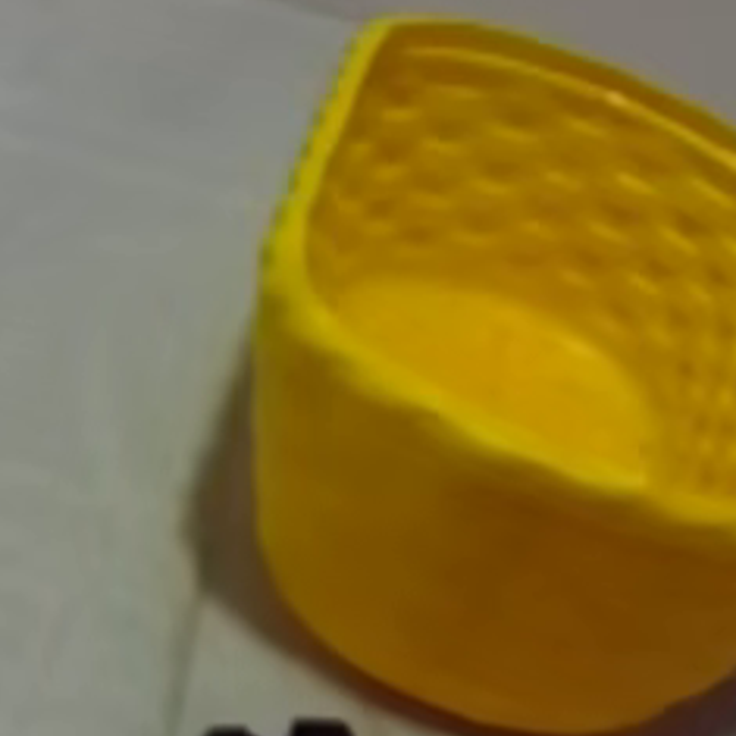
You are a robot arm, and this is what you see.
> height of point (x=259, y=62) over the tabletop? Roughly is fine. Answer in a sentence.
Its height is 0 in.
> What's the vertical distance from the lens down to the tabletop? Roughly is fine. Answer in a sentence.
It's 10 in up.
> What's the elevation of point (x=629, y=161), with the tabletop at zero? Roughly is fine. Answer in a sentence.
Its height is 3 in.
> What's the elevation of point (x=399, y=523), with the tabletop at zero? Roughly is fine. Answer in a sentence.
Its height is 3 in.
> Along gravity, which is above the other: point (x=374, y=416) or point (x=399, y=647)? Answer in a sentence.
It's point (x=374, y=416).
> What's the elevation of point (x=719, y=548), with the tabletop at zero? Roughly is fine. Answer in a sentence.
Its height is 4 in.
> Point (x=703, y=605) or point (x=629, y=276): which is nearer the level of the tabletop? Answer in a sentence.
Point (x=629, y=276) is lower.
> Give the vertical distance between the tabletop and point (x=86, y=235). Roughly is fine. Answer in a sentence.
It's 0 in up.
